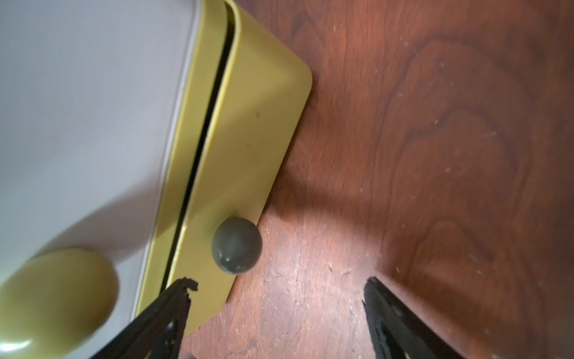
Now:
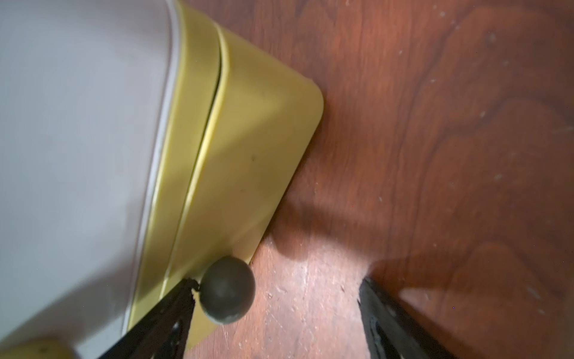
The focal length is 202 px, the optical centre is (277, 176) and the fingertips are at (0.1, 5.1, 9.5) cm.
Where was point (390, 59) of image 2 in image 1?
[368, 77]
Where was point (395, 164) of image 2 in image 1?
[372, 161]
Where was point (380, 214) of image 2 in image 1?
[361, 203]
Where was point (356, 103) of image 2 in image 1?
[341, 110]
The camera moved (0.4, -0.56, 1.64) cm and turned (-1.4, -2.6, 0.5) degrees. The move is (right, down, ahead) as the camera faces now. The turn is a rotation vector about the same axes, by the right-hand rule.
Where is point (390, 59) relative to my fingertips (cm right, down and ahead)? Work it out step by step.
Match in image 1: (368, 77)
Lens distortion: small
Corrected for the turn = (368, 77) rotated by (1.4, 2.6, -0.5) degrees = (380, 68)
Disparity in x = 380 − 390 = -10 px
Pixels from centre = 380 − 277 = 103 px
Depth = (focal length × move right − pixels from centre × move ahead) ÷ disparity = (202 × 0.4 − 103 × 1.64) ÷ (-10) = (80.8 − 168.92) ÷ (-10) = -88.12 ÷ (-10) = 8.8 cm
Right of the camera ≈ 5.0 cm
Down from the camera ≈ -4.8 cm
Offset = (right, down, depth) − fingertips = (5.0, -4.8, 8.8) − (0.1, 5.1, 9.5) = (4.9, -9.9, -0.7) cm
Between the fingers? no
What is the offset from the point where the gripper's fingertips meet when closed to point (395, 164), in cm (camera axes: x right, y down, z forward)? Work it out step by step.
Match in image 1: (372, 161)
Lens distortion: small
Corrected for the turn = (372, 161) rotated by (1.4, 2.6, -0.5) degrees = (384, 155)
Disparity in x = 384 − 395 = -11 px
Pixels from centre = 384 − 277 = 107 px
Depth = (focal length × move right − pixels from centre × move ahead) ÷ disparity = (202 × 0.4 − 107 × 1.64) ÷ (-11) = (80.8 − 175.48) ÷ (-11) = -94.68 ÷ (-11) = 8.6 cm
Right of the camera = (x − centre x) × depth ÷ focal length = (395 − 277) × 8.6 ÷ 202 = 5.0 cm
Down from the camera = (y − centre y) × depth ÷ focal length = (164 − 176) × 8.6 ÷ 202 = -0.5 cm
Offset = (right, down, depth) − fingertips = (5.0, -0.5, 8.6) − (0.1, 5.1, 9.5) = (4.9, -5.6, -0.9) cm
Between the fingers? no
